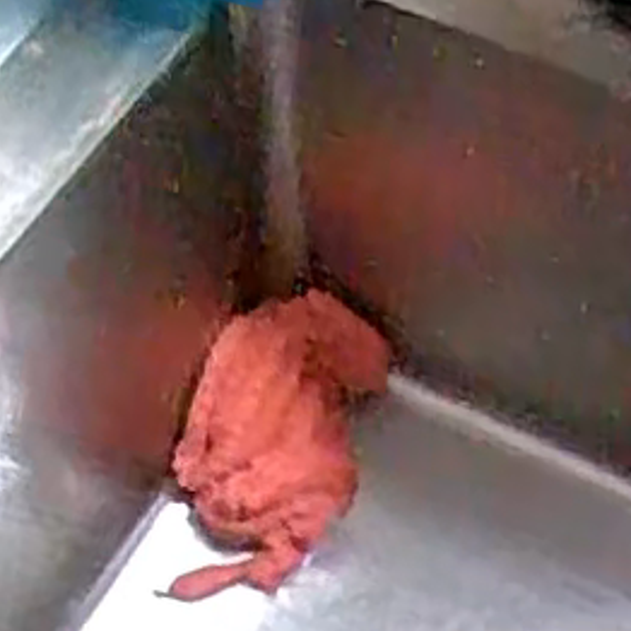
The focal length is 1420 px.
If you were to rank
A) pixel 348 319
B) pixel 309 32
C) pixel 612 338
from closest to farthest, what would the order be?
pixel 309 32 < pixel 612 338 < pixel 348 319

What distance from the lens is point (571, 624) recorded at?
0.642m

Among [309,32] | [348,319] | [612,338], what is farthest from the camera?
[348,319]

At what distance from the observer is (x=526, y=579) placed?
658 millimetres

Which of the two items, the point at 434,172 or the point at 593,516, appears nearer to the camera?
the point at 434,172

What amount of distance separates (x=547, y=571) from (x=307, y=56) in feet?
0.859

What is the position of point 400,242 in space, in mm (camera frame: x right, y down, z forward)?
(38, -32, 643)

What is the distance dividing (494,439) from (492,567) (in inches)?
2.45

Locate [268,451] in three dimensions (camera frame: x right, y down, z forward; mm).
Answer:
(-22, 65, 672)

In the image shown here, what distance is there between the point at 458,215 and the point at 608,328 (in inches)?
3.28

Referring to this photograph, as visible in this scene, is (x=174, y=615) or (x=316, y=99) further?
(x=174, y=615)

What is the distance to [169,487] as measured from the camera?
68.3cm

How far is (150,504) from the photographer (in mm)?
681

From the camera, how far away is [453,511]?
2.222 feet

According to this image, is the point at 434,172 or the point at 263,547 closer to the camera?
the point at 434,172

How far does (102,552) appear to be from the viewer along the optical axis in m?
0.668

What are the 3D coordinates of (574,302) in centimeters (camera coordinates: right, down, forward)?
(11.3, -0.5, 62.5)

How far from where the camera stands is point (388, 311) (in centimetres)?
68.4

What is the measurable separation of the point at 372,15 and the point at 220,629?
289 millimetres

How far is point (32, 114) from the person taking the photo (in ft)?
1.785

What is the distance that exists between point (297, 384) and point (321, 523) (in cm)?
6.9

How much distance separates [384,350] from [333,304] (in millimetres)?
33

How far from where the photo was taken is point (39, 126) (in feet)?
1.794
